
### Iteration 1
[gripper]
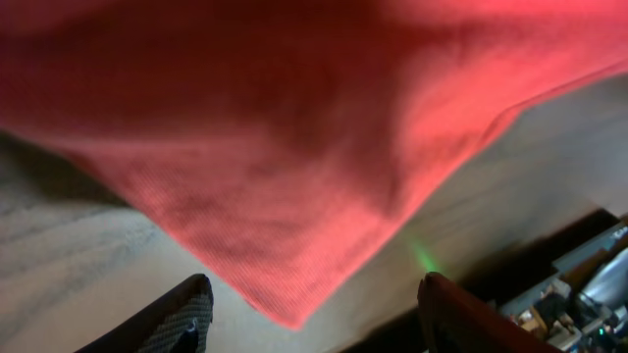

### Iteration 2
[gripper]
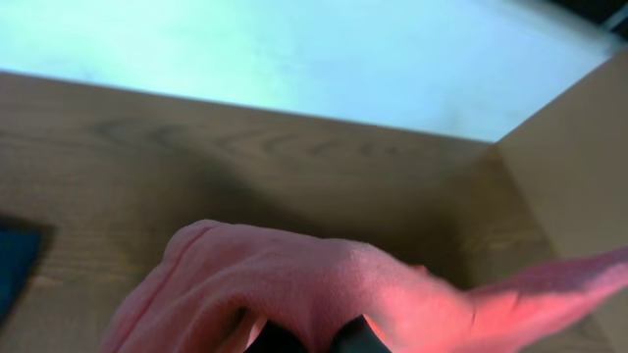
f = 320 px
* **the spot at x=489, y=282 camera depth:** 70.8cm
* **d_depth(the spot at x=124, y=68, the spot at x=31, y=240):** 17.2cm
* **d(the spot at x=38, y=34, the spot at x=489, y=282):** 95.0cm
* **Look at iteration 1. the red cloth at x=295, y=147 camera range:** 10.7cm
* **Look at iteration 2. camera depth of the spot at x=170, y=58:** 53.8cm
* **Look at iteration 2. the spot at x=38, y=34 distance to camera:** 46.9cm
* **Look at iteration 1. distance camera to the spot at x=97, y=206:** 8.9cm
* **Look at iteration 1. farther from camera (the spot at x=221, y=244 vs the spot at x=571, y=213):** the spot at x=571, y=213
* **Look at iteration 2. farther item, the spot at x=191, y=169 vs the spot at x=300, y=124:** the spot at x=300, y=124
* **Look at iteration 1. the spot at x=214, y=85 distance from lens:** 8.3cm
